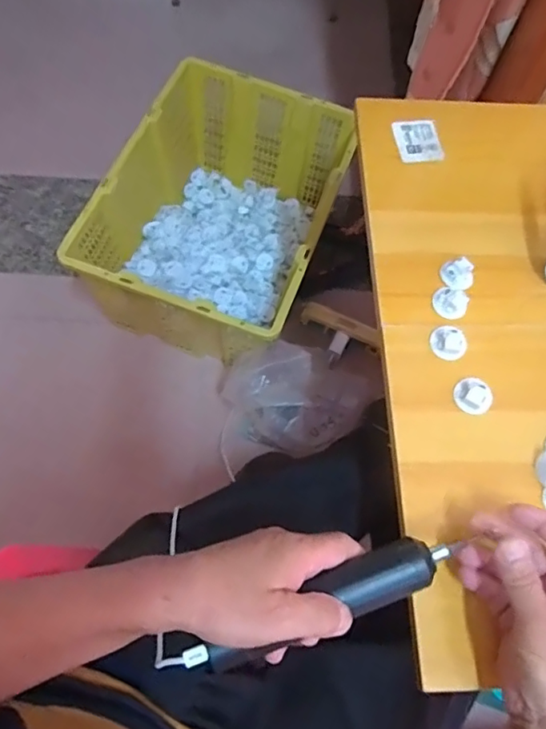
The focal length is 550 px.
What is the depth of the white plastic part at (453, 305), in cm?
52.1
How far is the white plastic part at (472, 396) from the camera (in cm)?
48.5
